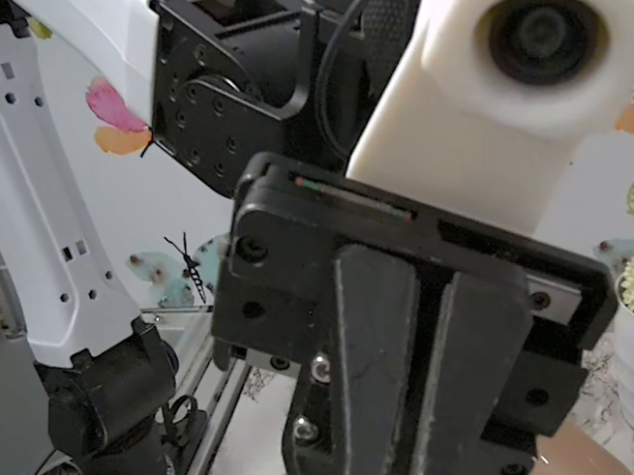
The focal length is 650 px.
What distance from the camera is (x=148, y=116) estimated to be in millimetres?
263

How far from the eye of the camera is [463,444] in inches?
4.35

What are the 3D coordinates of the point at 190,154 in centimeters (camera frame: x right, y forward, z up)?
(-4.5, 25.0, 2.7)

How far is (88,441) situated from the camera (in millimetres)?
461

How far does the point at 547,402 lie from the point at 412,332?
0.043 metres

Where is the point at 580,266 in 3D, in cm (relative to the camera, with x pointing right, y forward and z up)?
(6.1, 14.6, -0.7)

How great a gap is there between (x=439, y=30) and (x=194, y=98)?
0.480 ft

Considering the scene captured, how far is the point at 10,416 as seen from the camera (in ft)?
2.169

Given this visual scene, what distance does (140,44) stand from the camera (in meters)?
0.255

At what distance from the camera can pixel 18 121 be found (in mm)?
406

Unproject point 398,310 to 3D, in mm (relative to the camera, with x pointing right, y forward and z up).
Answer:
(16, 122, -13)

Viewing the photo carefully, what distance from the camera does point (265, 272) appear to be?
0.444ft

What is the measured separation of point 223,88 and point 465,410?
0.493ft

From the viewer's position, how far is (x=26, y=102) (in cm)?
41.2

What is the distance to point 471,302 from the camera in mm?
125
